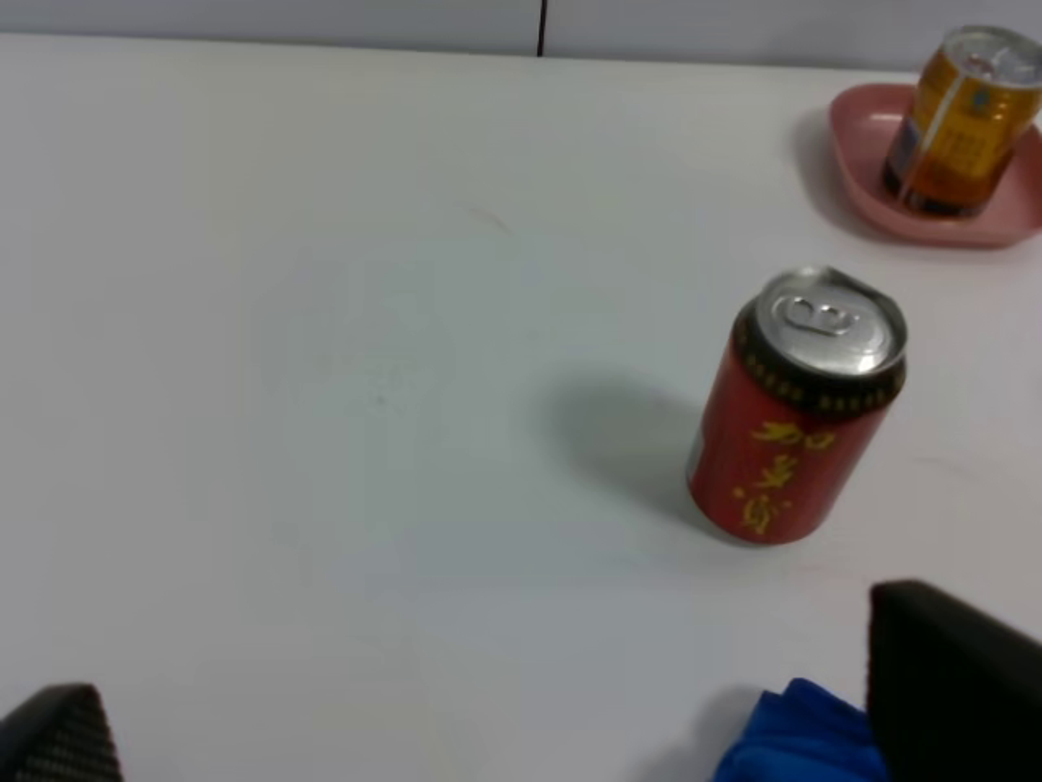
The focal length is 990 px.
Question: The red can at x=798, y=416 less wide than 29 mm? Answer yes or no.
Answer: No

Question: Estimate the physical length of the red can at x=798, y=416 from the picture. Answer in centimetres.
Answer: 12.6 cm

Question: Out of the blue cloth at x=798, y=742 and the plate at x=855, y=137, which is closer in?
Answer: The blue cloth

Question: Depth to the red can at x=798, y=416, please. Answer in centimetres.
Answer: 37.4 cm

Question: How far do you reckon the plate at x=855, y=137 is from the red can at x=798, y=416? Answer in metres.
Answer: 0.357 m

